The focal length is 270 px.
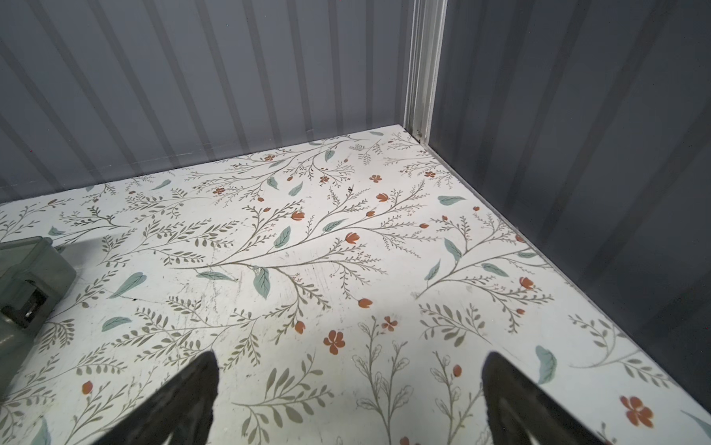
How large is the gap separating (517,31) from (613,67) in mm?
107

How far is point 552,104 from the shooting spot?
26.2 centimetres

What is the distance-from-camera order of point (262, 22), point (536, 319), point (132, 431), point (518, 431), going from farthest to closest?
point (262, 22) > point (536, 319) > point (518, 431) > point (132, 431)

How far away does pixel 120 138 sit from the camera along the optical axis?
1.277 feet

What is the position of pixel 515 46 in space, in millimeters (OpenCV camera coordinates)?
(173, -178, 285)

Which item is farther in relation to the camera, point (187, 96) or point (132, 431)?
point (187, 96)

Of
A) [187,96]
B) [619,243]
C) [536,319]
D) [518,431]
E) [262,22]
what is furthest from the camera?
[187,96]

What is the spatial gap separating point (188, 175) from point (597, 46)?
0.480 meters

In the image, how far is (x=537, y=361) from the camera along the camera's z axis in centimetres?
19.4

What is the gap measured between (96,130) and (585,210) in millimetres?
616

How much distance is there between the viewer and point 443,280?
24.5cm

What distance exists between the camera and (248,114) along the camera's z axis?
42.1cm

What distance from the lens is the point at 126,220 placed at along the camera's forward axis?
0.320 metres

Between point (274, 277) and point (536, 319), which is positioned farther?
point (274, 277)

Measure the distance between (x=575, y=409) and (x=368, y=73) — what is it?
44.8 centimetres

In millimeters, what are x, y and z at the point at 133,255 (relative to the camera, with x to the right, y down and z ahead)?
(-236, 33, 280)

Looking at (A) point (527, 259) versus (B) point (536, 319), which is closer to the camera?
(B) point (536, 319)

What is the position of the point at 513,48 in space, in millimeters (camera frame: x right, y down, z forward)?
(172, -177, 287)

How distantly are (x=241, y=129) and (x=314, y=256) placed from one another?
27.9cm

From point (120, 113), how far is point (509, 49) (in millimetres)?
515

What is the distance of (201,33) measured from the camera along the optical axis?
34.4cm

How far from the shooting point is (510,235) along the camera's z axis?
278 millimetres

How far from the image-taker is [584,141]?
242 mm
